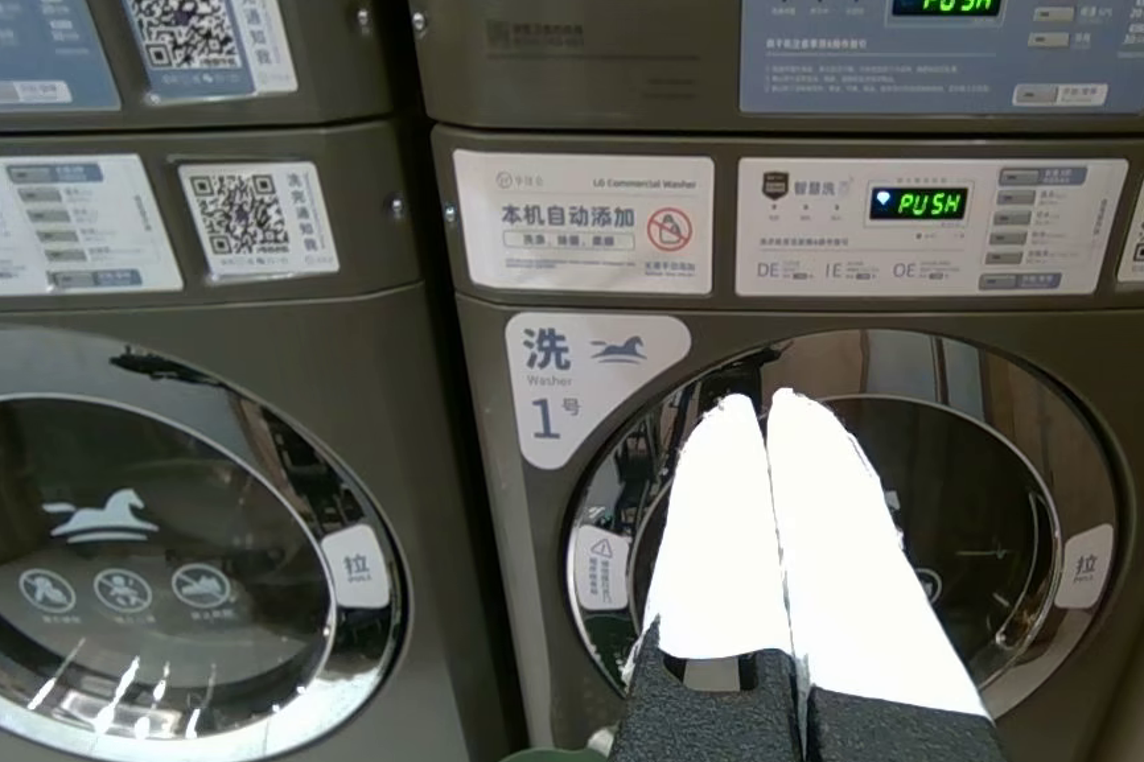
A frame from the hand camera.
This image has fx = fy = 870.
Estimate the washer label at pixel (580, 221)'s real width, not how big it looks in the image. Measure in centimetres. Looks like 10.1 cm.
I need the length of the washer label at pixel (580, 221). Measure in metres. around 0.188 m
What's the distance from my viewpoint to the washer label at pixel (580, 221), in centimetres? Roughly 63.5 cm.
